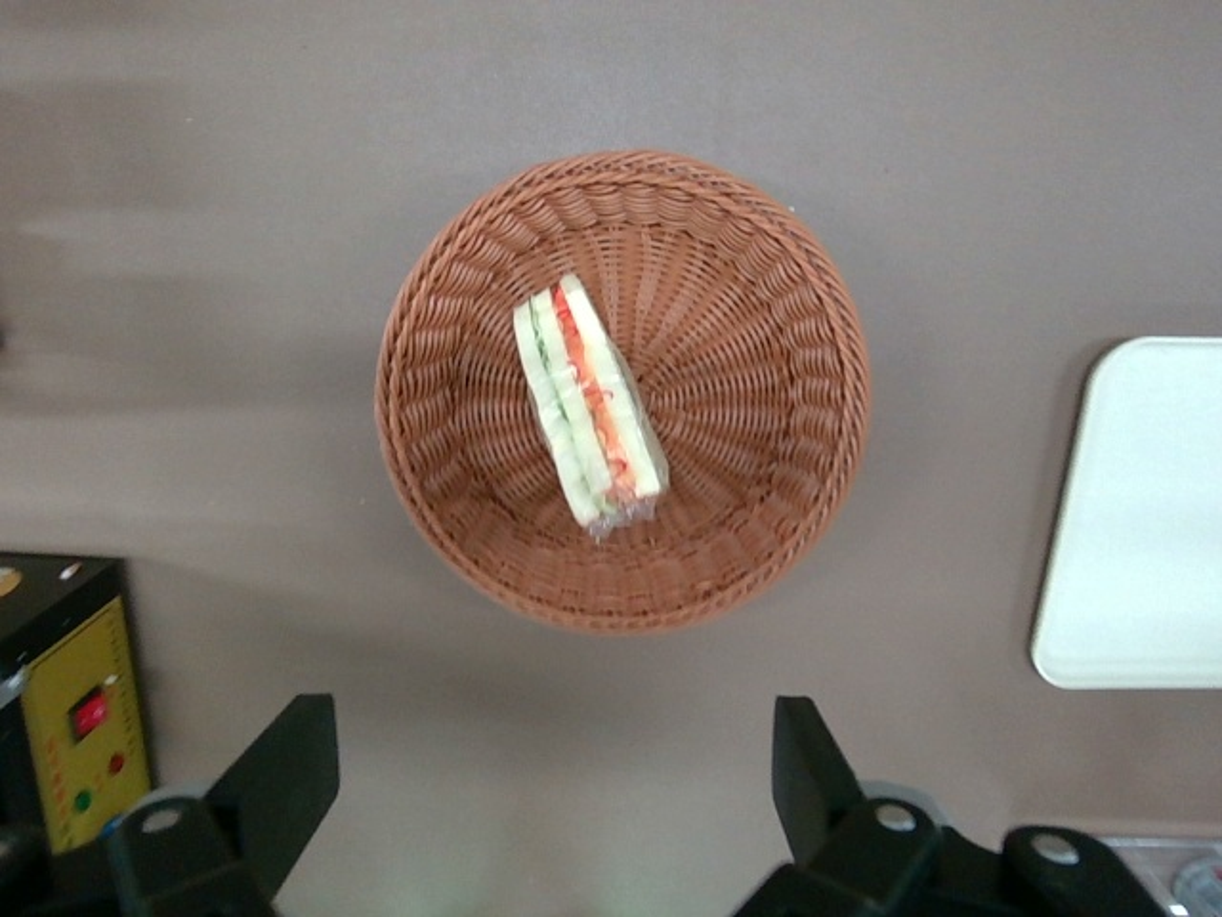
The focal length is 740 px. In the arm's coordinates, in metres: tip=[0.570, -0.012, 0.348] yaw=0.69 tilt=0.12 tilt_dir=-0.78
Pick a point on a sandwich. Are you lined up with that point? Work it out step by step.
Sandwich: pixel (583, 407)
Where the gripper would land: (584, 446)
Error right in the picture ≈ -0.001 m
Error up in the picture ≈ 0.016 m
Picture right, in the arm's axes = (cos(yaw), sin(yaw)) = (cos(0.69), sin(0.69)) = (0.771, 0.637)
Picture up, in the arm's axes = (-sin(yaw), cos(yaw)) = (-0.637, 0.771)
Move = error right × picture right + error up × picture up = -0.001 × (0.771, 0.637) + 0.016 × (-0.637, 0.771) = (-0.011, 0.012) m
Goal = tip + move = (0.570, -0.012) + (-0.011, 0.012) = (0.559, 0.000) m
Distance to move = √((-0.011)² + 0.012²) = 0.016 m
Lined up (within 0.02 m)? 0.016 < 0.02, so yes
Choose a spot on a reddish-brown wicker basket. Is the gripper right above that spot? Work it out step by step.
Reddish-brown wicker basket: pixel (764, 383)
Where the gripper would land: (584, 446)
Error right in the picture ≈ 0.114 m
Error up in the picture ≈ 0.014 m
Picture right, in the arm's axes = (cos(yaw), sin(yaw)) = (cos(0.69), sin(0.69)) = (0.771, 0.637)
Picture up, in the arm's axes = (-sin(yaw), cos(yaw)) = (-0.637, 0.771)
Move = error right × picture right + error up × picture up = 0.114 × (0.771, 0.637) + 0.014 × (-0.637, 0.771) = (0.079, 0.083) m
Goal = tip + move = (0.570, -0.012) + (0.079, 0.083) = (0.649, 0.071) m
Distance to move = √(0.079² + 0.083²) = 0.115 m
Lined up (within 0.02 m)? 0.115 ≥ 0.02, so no
